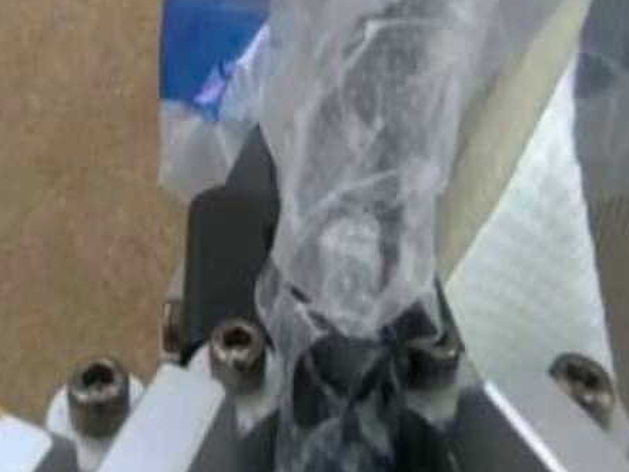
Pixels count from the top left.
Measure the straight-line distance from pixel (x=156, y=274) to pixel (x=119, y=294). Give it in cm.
about 2.9cm
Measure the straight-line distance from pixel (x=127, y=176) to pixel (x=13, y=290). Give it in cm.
about 10.6cm
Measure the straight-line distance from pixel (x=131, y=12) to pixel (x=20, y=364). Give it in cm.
about 24.1cm
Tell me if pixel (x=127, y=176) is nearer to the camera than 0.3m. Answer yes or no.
no
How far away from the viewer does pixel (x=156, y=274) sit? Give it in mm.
about 491mm
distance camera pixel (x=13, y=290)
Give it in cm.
about 45.5cm
